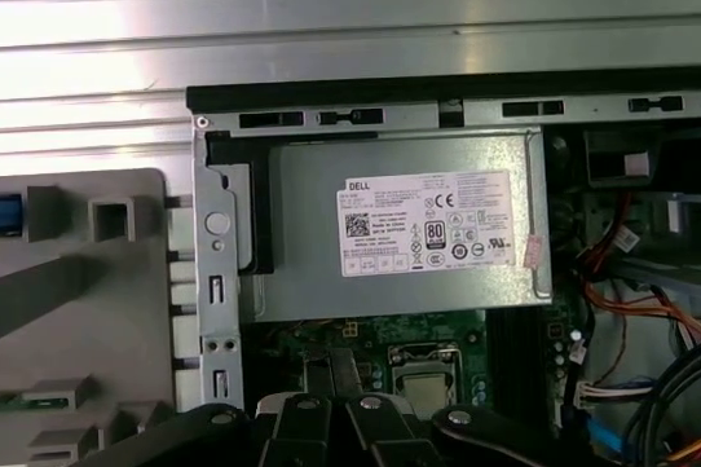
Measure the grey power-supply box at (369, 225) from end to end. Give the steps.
Physical size ~ 12.0 cm
Endpoints: (273, 232), (545, 214)
Size in the image = sqrt((545 - 273)**2 + (232 - 214)**2) = 273 px
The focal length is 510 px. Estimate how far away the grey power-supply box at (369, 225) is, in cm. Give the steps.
Depth = focal length * physical size / size in the image = 510 * 12.0 / 273 = 22.4 cm
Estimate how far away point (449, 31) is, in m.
0.388
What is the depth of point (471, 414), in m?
0.105
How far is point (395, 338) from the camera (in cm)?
36.1
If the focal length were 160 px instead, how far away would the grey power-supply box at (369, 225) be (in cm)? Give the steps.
Depth = focal length * physical size / size in the image = 160 * 12.0 / 273 = 7.0 cm
